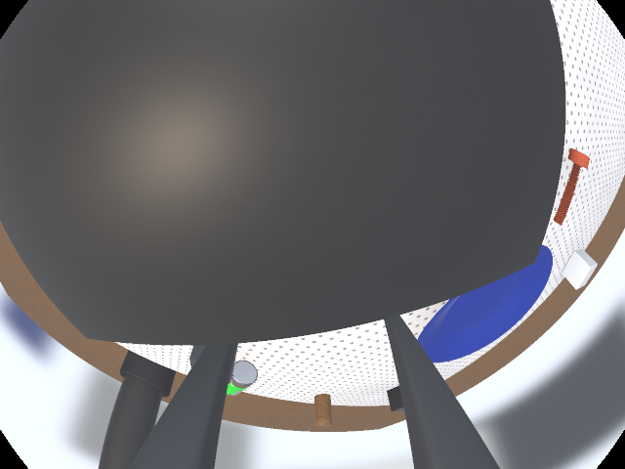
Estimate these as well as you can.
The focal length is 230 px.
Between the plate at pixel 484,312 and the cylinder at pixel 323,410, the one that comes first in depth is the plate.
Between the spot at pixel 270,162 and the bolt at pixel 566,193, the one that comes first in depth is the spot at pixel 270,162.
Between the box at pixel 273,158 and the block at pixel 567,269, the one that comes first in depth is the box.
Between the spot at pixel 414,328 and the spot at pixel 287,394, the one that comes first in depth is the spot at pixel 414,328.
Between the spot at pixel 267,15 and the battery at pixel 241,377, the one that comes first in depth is the spot at pixel 267,15.
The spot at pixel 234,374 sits 17.2 centimetres from the camera.
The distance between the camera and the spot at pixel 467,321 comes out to 17.0 centimetres.
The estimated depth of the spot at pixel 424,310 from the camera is 15.8 centimetres.
